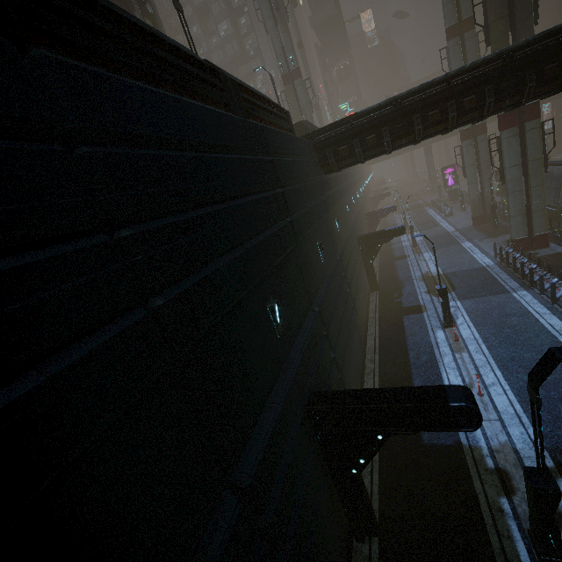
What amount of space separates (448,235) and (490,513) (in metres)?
29.3

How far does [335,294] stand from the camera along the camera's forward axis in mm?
12047

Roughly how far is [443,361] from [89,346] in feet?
49.5

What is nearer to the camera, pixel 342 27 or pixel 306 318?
pixel 306 318

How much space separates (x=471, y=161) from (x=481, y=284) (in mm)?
17055

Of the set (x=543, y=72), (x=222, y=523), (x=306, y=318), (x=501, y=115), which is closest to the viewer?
(x=222, y=523)

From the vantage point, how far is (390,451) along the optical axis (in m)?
10.3

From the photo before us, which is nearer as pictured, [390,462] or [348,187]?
[390,462]

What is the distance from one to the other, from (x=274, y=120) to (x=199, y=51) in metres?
55.5

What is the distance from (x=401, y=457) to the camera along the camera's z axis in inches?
394

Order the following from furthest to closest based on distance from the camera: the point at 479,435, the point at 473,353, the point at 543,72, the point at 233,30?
the point at 233,30
the point at 473,353
the point at 543,72
the point at 479,435

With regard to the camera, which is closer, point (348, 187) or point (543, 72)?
point (543, 72)

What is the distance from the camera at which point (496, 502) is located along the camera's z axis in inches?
313

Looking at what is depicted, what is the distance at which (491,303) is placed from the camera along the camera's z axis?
1688 cm

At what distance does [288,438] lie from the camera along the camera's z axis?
229 inches

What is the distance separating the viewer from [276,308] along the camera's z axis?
6664mm

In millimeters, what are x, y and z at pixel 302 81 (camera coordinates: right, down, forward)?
(2383, -22128, 31125)

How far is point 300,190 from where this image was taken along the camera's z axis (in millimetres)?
10422

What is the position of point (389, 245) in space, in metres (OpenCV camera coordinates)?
(13.68, -4.49, 35.44)

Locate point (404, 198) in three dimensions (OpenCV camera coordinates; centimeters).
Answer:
(3019, -2009, 6875)

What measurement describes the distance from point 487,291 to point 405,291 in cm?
527

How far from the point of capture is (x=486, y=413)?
10492 millimetres

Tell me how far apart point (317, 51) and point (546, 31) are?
6937 centimetres
